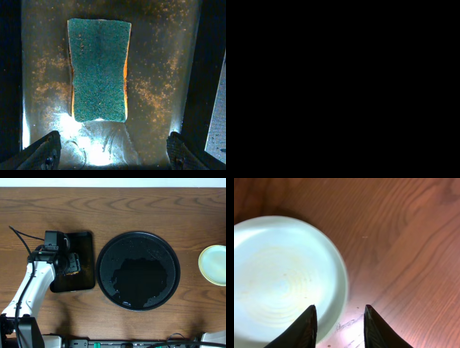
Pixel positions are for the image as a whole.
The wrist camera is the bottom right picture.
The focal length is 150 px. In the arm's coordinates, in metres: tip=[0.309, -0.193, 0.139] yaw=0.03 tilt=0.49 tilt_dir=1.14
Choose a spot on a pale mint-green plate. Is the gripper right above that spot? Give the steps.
Pale mint-green plate: pixel (269, 282)
Going straight down, the gripper lands at: (316, 285)
Error right in the image ≈ -0.069 m
Error up in the image ≈ 0.005 m
Image right, in the arm's axes = (cos(yaw), sin(yaw)) = (cos(0.03), sin(0.03)) = (1.000, 0.030)
Image up, in the arm's axes = (-sin(yaw), cos(yaw)) = (-0.030, 1.000)
Move = error right × image right + error up × image up = -0.069 × (1.000, 0.030) + 0.005 × (-0.030, 1.000) = (-0.069, 0.003) m
Target = tip + move = (0.309, -0.193) + (-0.069, 0.003) = (0.240, -0.190) m
Distance to move = √((-0.069)² + 0.003²) = 0.069 m
Lined up (within 0.02 m)? 0.069 ≥ 0.02, so no
